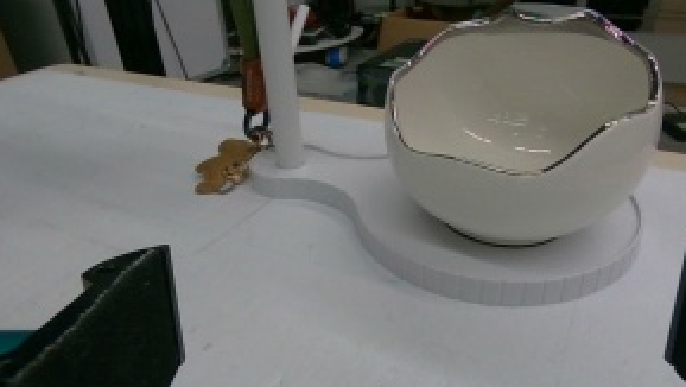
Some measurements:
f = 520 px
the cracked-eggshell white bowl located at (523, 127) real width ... 124 millimetres
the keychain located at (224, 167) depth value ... 371 millimetres
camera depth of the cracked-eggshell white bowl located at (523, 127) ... 308 millimetres
